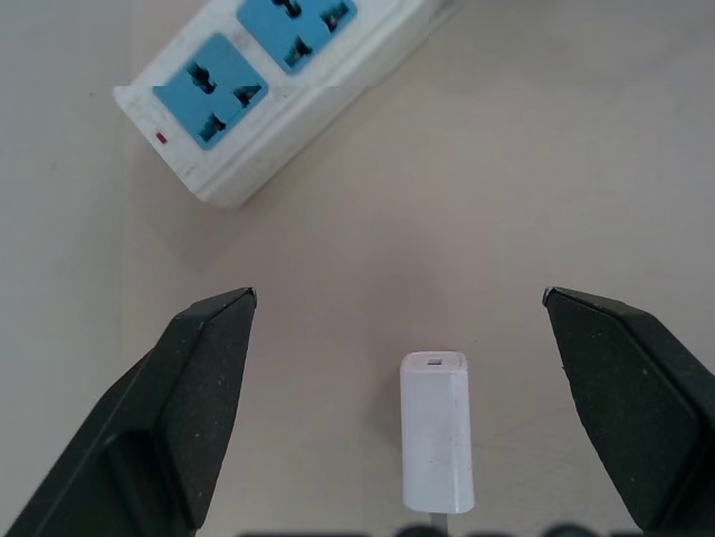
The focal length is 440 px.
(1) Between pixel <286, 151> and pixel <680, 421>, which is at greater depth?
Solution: pixel <286, 151>
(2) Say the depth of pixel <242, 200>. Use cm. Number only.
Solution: 19.7
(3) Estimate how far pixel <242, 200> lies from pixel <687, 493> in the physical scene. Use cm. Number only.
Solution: 17.9
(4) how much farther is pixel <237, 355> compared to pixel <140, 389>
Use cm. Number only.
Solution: 2.7
